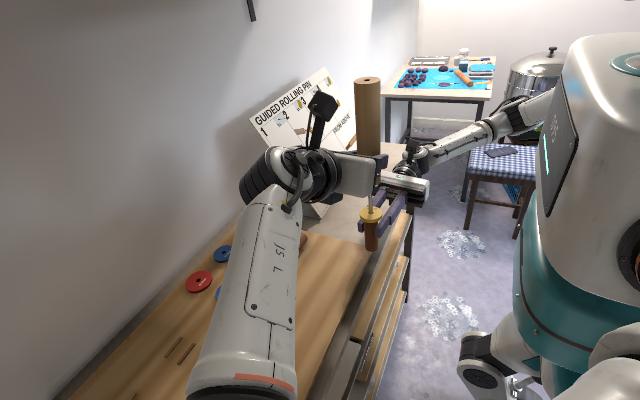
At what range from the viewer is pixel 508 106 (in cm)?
79.2

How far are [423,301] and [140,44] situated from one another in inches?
58.75

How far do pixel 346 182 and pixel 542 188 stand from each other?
0.758 ft

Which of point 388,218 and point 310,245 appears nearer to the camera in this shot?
point 388,218

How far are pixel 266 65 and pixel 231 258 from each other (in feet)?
2.570

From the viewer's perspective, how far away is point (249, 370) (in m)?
0.173

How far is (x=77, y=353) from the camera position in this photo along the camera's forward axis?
0.556 meters

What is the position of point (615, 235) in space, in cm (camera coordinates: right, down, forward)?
(24.1, 2.9, 25.7)

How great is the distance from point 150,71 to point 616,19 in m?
2.865

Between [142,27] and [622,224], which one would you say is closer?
[622,224]

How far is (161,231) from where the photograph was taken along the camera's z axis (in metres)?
0.672

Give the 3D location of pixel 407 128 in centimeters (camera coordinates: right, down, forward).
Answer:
(73.7, -60.2, 266.2)

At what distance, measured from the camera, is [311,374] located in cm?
49.7

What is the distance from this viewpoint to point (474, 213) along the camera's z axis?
1.995 meters

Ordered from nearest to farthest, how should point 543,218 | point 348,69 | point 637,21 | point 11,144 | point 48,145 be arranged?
point 543,218 < point 11,144 < point 48,145 < point 348,69 < point 637,21

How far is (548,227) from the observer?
332mm

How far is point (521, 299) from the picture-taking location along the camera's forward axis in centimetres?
43.6

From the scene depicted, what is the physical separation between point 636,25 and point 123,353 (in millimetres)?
3158

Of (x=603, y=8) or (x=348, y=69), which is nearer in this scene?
(x=348, y=69)

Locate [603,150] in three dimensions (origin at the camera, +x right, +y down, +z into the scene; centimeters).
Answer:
(22.2, -3.9, 24.7)

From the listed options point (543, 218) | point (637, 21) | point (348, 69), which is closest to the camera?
point (543, 218)

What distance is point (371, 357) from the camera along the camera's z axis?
3.338 ft

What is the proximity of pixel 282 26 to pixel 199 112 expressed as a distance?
1.375 ft
